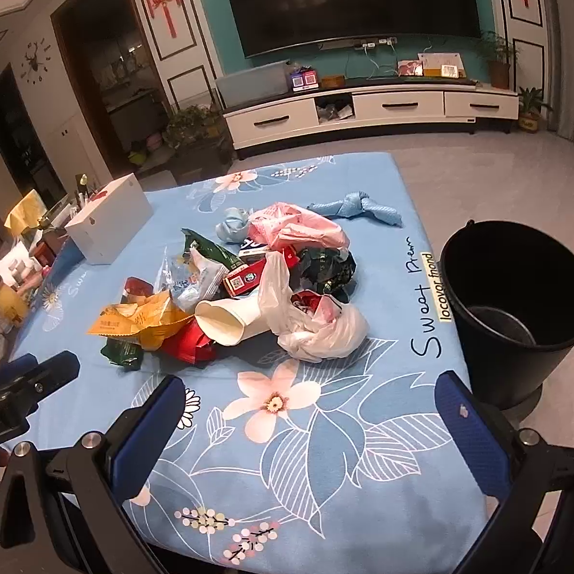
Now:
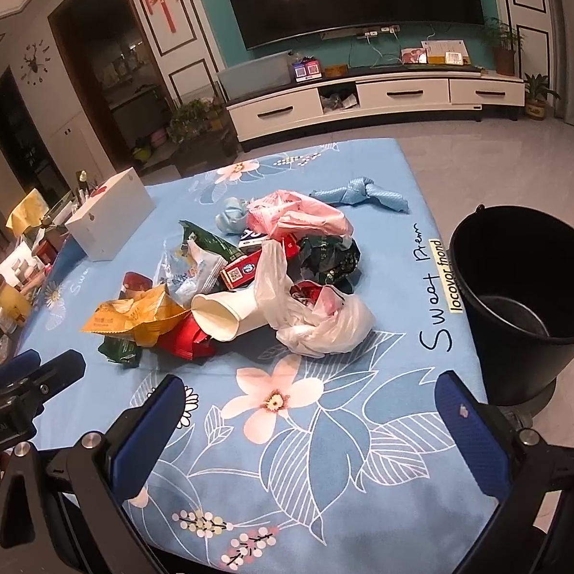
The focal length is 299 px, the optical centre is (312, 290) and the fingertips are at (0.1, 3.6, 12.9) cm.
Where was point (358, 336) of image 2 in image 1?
[354, 342]
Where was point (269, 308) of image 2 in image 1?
[272, 315]
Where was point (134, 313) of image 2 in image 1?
[138, 318]
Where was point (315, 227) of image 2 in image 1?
[314, 239]
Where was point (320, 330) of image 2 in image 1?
[319, 336]
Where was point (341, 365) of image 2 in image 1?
[337, 369]
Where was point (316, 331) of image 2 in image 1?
[315, 337]
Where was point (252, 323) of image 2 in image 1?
[255, 329]
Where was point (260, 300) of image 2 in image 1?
[263, 308]
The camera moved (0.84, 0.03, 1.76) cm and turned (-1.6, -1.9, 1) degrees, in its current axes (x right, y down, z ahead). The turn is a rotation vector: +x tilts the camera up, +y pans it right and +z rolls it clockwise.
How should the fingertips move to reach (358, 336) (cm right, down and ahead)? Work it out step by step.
Same point in image 1: (354, 342)
Lens distortion: small
Without the rotation = (354, 342) rotated by (1.6, 1.9, -1) degrees = (365, 333)
Disparity in x = 365 − 358 = 7 px, too small to triangulate
Depth by eye ≈ 23.7 cm
Right of the camera = (x − centre x) × depth ÷ focal length = (358 − 312) × 23.7 ÷ 299 = 3.6 cm
Down from the camera = (y − centre y) × depth ÷ focal length = (336 − 290) × 23.7 ÷ 299 = 3.6 cm
Offset = (right, down, depth) − fingertips = (3.6, 3.6, 23.7) − (0.1, 3.6, 12.9) = (3.5, 0.0, 10.8) cm
Between the fingers? no
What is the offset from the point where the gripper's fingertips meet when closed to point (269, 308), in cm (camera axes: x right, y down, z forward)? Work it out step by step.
Same point in image 1: (272, 315)
Lens distortion: small
Without the rotation = (272, 315) rotated by (1.6, 1.9, -1) degrees = (282, 307)
Disparity in x = 282 − 269 = 13 px
Pixels from centre = 282 − 312 = -30 px
Depth = (focal length × move right − pixels from centre × move ahead) ÷ disparity = (299 × 0.84 − (-30) × 1.76) ÷ 13 = (251.16 − (-52.8)) ÷ 13 = 303.96 ÷ 13 = 23.4 cm
Right of the camera = (x − centre x) × depth ÷ focal length = (269 − 312) × 23.4 ÷ 299 = -3.4 cm
Down from the camera = (y − centre y) × depth ÷ focal length = (308 − 290) × 23.4 ÷ 299 = 1.4 cm
Offset = (right, down, depth) − fingertips = (-3.4, 1.4, 23.4) − (0.1, 3.6, 12.9) = (-3.5, -2.2, 10.5) cm
Between the fingers? no
